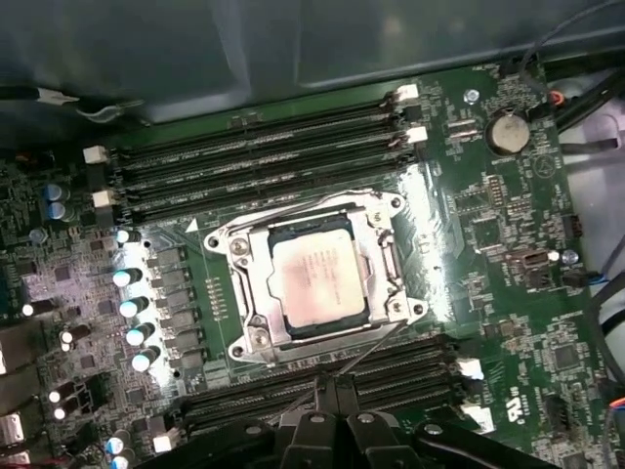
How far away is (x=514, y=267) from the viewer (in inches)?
8.04

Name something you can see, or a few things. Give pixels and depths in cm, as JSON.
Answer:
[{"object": "cpu", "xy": [314, 277], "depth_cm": 18.8}, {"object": "motherboard", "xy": [488, 226], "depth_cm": 20.3}, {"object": "thin lever", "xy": [373, 348], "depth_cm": 19.7}]

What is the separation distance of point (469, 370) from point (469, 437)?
0.089 meters

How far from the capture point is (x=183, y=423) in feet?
0.597

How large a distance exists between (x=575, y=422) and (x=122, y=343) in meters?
0.241

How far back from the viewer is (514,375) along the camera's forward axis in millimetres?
204

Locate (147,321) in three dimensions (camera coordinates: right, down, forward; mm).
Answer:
(-80, 41, 191)

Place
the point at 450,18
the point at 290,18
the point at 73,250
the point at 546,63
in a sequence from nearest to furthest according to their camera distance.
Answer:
the point at 290,18
the point at 450,18
the point at 73,250
the point at 546,63

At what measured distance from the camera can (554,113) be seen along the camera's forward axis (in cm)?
21.4

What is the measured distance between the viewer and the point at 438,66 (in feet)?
0.649

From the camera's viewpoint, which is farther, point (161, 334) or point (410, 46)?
point (161, 334)

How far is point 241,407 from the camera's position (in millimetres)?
191

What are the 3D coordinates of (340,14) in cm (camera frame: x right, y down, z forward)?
(1.0, -7.7, 13.3)

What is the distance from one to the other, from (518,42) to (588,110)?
6.4 cm

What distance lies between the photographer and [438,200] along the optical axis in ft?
0.661

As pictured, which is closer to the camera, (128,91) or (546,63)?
(128,91)

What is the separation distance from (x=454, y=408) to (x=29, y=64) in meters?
0.226

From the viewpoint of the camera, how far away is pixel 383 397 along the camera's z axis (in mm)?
194
